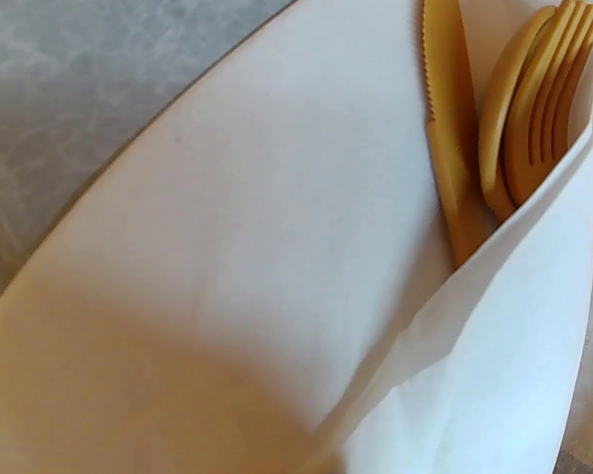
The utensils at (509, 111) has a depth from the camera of 3.5 inches.
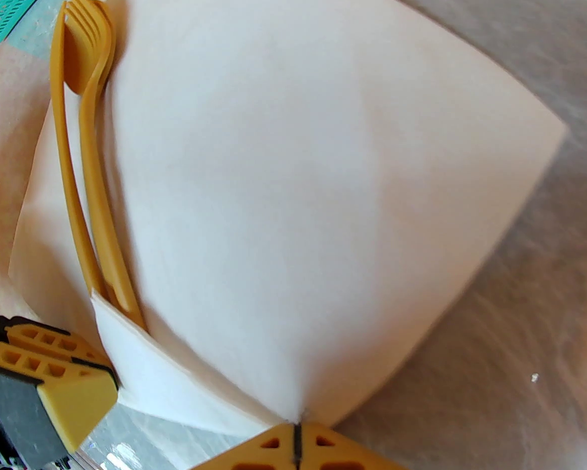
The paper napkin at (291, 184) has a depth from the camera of 3.1 inches.
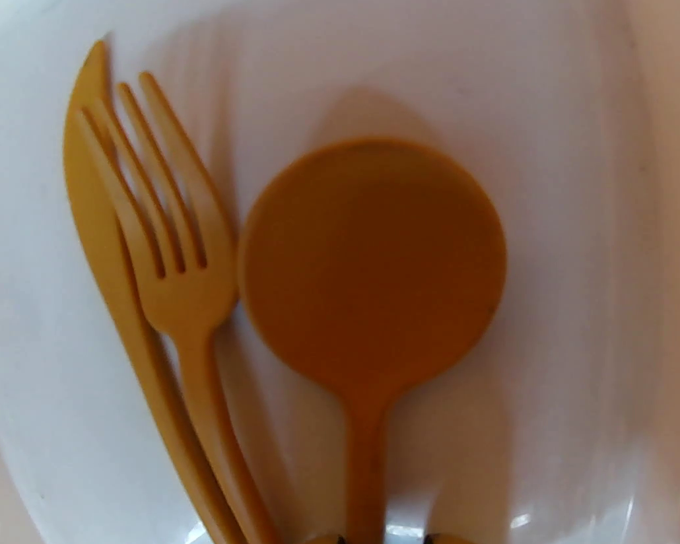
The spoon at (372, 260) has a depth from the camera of 2.7 inches.
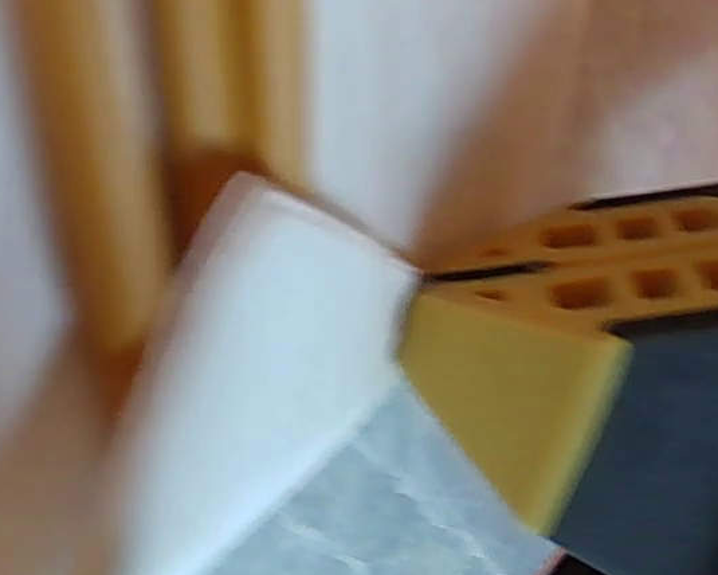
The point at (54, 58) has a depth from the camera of 3.0 inches.
